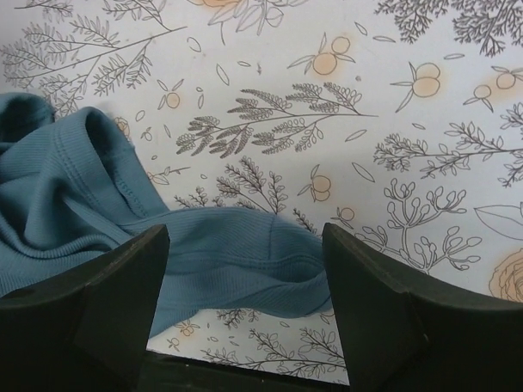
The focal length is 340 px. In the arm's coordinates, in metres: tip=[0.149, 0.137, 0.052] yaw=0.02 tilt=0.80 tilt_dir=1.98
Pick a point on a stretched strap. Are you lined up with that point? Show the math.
Stretched strap: at (230, 263)
Spot straight below the gripper: (265, 219)
Offset right in the image ≈ -0.016 m
Offset up in the image ≈ -0.024 m
Image right, in the arm's axes = (cos(yaw), sin(yaw)) = (cos(0.02), sin(0.02)) = (1.000, 0.020)
Image up, in the arm's axes = (-sin(yaw), cos(yaw)) = (-0.020, 1.000)
Move = offset right · image right + offset up · image up = -0.016 · (1.000, 0.020) + (-0.024) · (-0.020, 1.000) = (-0.016, -0.024) m
New position = tip + move = (0.149, 0.137) + (-0.016, -0.024) = (0.133, 0.113) m
Length of the move = √((-0.016)² + (-0.024)²) = 0.029 m
Lined up (within 0.02 m)? 0.029 ≥ 0.02, so no
